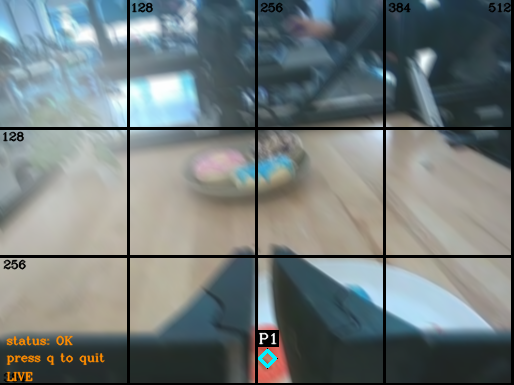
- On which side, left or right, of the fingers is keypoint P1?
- Looks like right.
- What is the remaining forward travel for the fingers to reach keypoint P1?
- That'd be 0.080 m.
